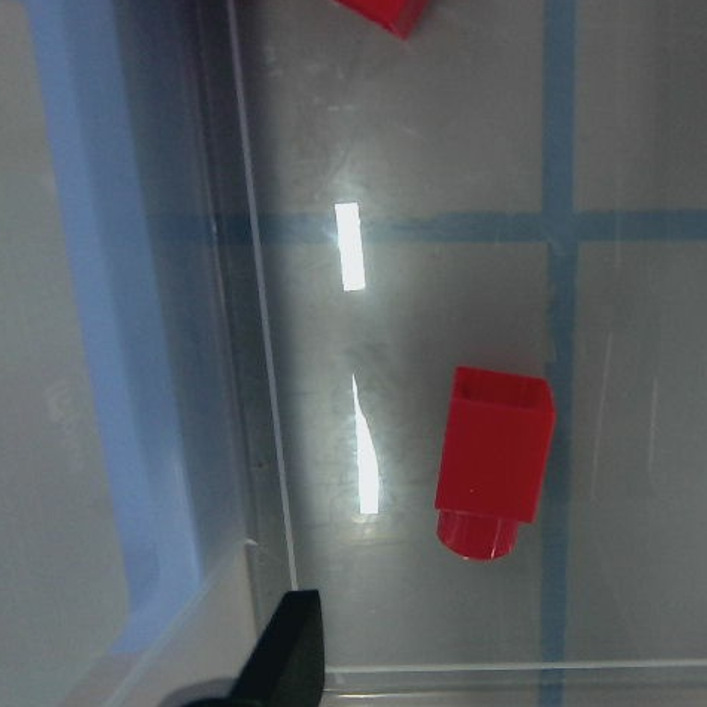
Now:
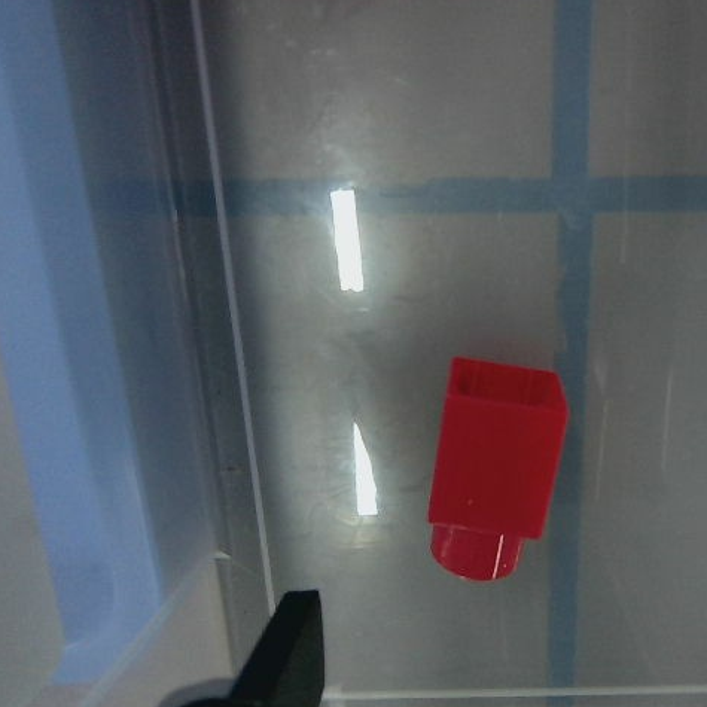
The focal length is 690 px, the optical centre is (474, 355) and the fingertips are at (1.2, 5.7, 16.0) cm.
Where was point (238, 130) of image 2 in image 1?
[274, 173]
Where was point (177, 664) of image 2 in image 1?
[211, 639]
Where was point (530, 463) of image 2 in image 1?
[523, 457]
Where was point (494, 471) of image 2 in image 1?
[492, 464]
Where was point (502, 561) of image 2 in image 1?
[499, 542]
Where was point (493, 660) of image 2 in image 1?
[491, 635]
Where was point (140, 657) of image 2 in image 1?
[183, 628]
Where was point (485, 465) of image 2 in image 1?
[485, 458]
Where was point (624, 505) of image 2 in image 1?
[610, 498]
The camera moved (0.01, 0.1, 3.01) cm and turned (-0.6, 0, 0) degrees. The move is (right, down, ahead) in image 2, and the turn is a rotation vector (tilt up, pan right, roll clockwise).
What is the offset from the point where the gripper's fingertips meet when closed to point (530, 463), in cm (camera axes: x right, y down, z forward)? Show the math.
Same point in image 1: (523, 457)
Lens distortion: small
Corrected for the turn = (523, 457) rotated by (0.6, 0, 0) degrees = (523, 450)
Disparity in y = 450 - 463 = -13 px
Pixels from centre = 450 - 355 = 95 px
Depth = (focal length * move down - pixels from centre * move ahead) / disparity = (690 * 0.1 - 95 * 3.01) / (-13) = (69 - 285.95) / (-13) = -216.95 / (-13) = 16.7 cm
Right of the camera = (x - centre x) * depth / focal length = (530 - 474) * 16.7 / 690 = 1.4 cm
Down from the camera = (y - centre y) * depth / focal length = (463 - 355) * 16.7 / 690 = 2.6 cm
Offset = (right, down, depth) - fingertips = (1.4, 2.6, 16.7) - (1.2, 5.7, 16.0) = (0.2, -3.1, 0.7) cm
Between the fingers? no
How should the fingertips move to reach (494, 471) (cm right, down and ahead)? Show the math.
Same point in image 1: (492, 464)
Lens distortion: small
Corrected for the turn = (492, 464) rotated by (0.6, 0, 0) degrees = (492, 457)
Disparity in y = 457 - 471 = -14 px
Pixels from centre = 457 - 355 = 102 px
Depth = (focal length * move down - pixels from centre * move ahead) / disparity = (690 * 0.1 - 102 * 3.01) / (-14) = (69 - 307.02) / (-14) = -238.02 / (-14) = 17.0 cm
Right of the camera = (x - centre x) * depth / focal length = (494 - 474) * 17.0 / 690 = 0.5 cm
Down from the camera = (y - centre y) * depth / focal length = (471 - 355) * 17.0 / 690 = 2.9 cm
Offset = (right, down, depth) - fingertips = (0.5, 2.9, 17.0) - (1.2, 5.7, 16.0) = (-0.7, -2.8, 1.0) cm
Between the fingers? no
